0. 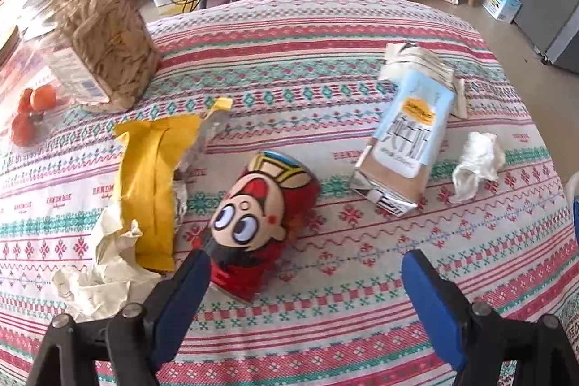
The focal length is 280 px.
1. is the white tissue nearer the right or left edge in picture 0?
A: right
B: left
A: right
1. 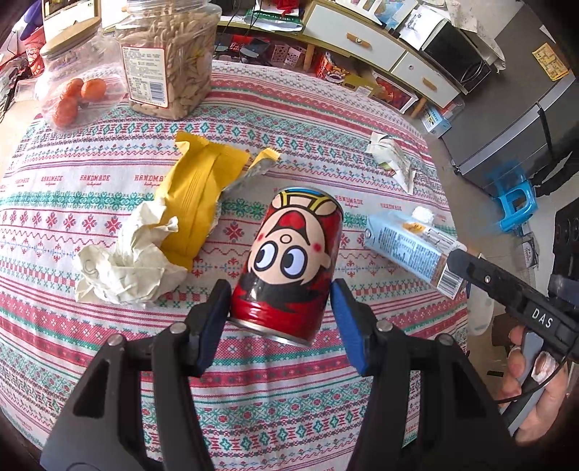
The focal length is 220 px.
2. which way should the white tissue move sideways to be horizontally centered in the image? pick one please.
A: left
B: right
B: right
